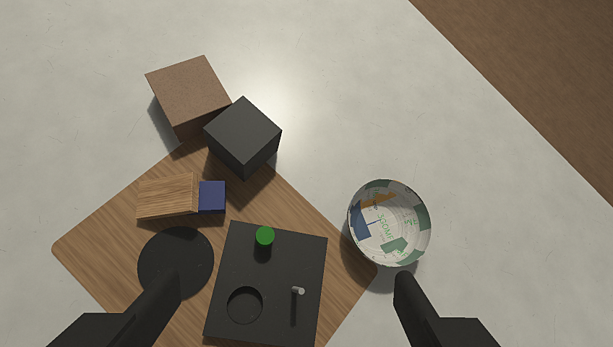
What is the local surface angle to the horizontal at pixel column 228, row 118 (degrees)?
0°
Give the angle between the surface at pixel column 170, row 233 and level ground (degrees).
0°
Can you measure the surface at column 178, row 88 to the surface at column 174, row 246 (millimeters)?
236 millimetres
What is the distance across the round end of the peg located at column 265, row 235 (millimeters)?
26 millimetres
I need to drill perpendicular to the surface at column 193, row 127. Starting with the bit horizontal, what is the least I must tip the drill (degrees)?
0°
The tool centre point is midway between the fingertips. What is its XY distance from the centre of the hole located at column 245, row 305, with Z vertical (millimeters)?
37 millimetres
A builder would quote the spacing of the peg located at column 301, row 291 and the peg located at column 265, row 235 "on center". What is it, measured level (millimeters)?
84 millimetres
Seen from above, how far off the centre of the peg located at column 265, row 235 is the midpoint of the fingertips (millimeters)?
59 millimetres
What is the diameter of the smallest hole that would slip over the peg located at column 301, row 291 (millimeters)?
8 millimetres
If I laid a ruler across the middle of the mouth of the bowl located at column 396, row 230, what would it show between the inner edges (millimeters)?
132 millimetres
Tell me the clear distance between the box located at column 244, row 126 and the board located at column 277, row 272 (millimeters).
65 millimetres
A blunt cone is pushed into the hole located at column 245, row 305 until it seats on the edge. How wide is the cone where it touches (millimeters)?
49 millimetres
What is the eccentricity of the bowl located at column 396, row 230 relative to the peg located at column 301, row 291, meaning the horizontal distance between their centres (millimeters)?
171 millimetres
